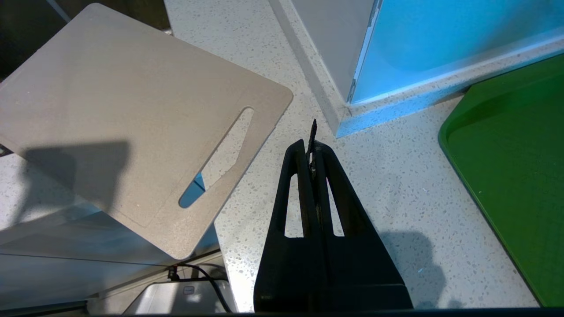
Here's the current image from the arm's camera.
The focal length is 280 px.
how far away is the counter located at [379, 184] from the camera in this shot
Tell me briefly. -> In this image, the depth of the counter located at [379, 184] is roughly 34.2 cm.
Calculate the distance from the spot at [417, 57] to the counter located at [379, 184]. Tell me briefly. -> The spot at [417, 57] and the counter located at [379, 184] are 14.8 cm apart.
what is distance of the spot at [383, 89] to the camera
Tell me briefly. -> From where the picture was taken, the spot at [383, 89] is about 31.3 cm away.
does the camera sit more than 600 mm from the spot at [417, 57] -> Nope
